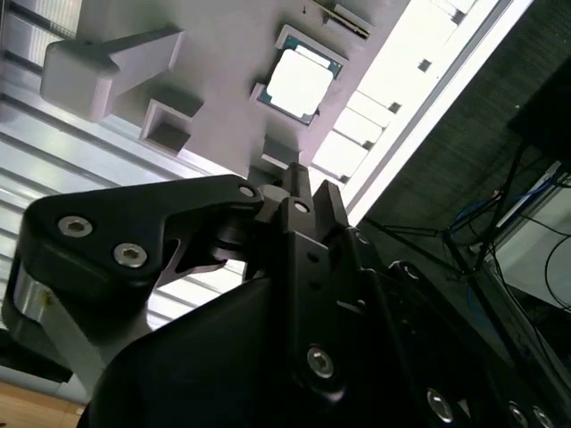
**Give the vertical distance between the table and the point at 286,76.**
Roughly 0.8 inches

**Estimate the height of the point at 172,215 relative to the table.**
Roughly 9.1 inches

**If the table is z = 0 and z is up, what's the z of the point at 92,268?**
Roughly 10.1 inches

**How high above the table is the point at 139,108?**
Roughly 0.0 inches

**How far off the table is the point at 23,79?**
Roughly 0.0 inches

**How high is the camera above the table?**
Roughly 12.1 inches

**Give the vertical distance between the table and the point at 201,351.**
Roughly 10.5 inches

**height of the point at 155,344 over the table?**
Roughly 10.6 inches

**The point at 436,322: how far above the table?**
Roughly 9.4 inches

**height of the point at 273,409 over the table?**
Roughly 10.8 inches

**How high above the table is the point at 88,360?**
Roughly 10.5 inches

